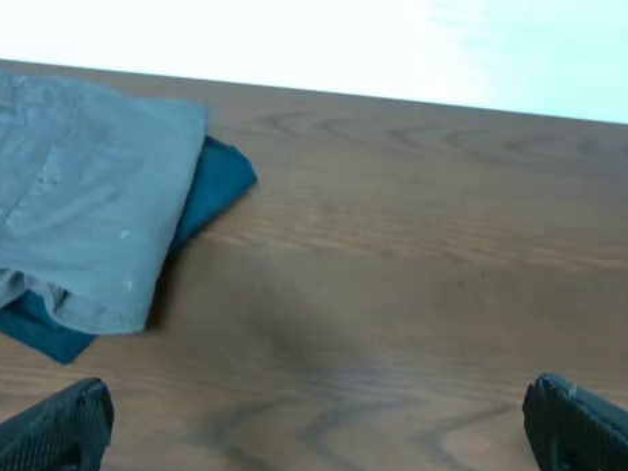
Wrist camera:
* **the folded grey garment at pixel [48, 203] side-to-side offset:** 259 millimetres left.
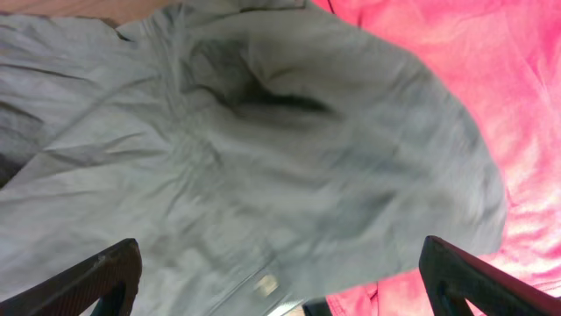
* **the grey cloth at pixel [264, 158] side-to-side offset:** 16 millimetres left.
